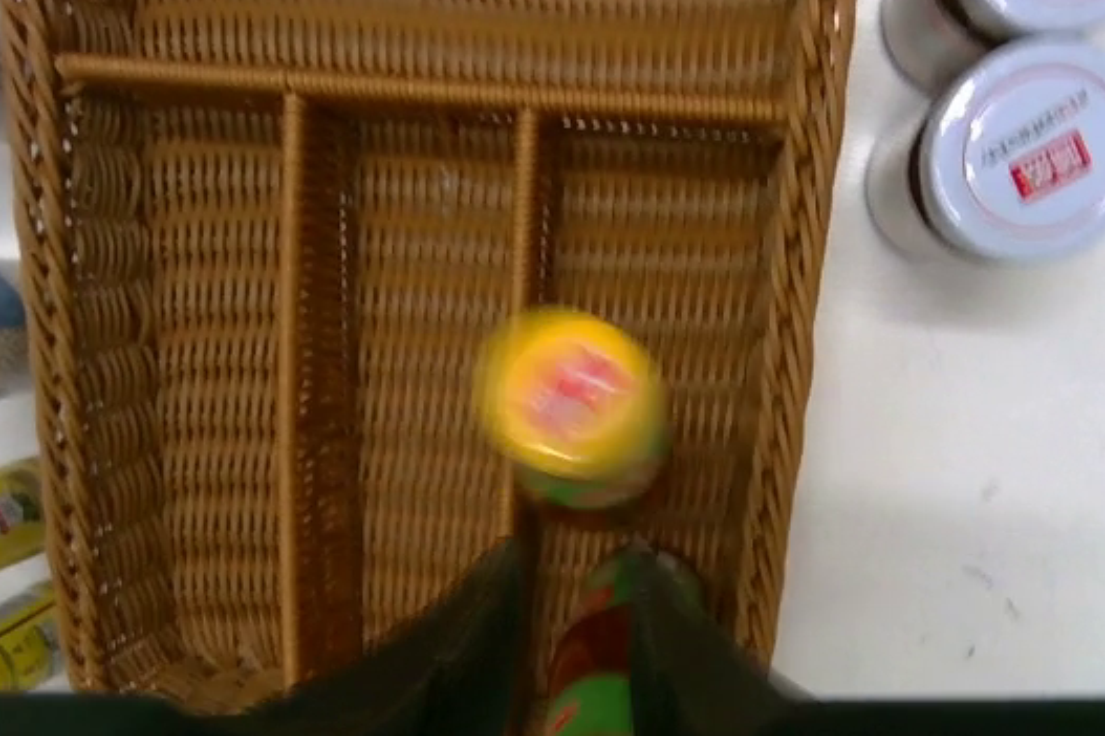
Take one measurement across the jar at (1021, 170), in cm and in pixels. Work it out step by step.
Actual size ≈ 6.0 cm
Endpoints: (954, 86), (1083, 248)
Apparent size = √((1083 − 954)² + (248 − 86)²) = 207 px
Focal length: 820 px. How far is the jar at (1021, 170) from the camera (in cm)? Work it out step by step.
Depth = focal length × actual size / apparent size = 820 × 6.0 / 207 = 23.8 cm
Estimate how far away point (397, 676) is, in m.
0.088
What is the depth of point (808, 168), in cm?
27.3
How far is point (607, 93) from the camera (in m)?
0.271
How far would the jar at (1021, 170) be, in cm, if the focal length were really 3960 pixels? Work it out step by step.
Depth = focal length × actual size / apparent size = 3960 × 6.0 / 207 = 114.8 cm
